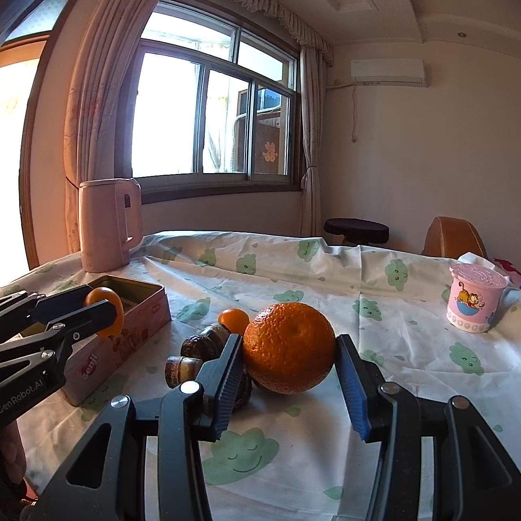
Q: A guess about which side of the pink kettle the round orange at pixel 288,340 is on turned out correct. Which side was guessed, left or right?
(A) right
(B) left
A: A
Q: To touch the round orange at pixel 288,340, would the camera have to travel farther than the pink kettle is from it?
(A) yes
(B) no
A: B
Q: Assuming the lens faces north, is the round orange at pixel 288,340 west or east of the pink kettle?
(A) west
(B) east
A: B
Q: If the only one of the pink kettle and the round orange at pixel 288,340 left unmoved is the one nearest the lens, is the round orange at pixel 288,340 left unmoved?
(A) yes
(B) no
A: A
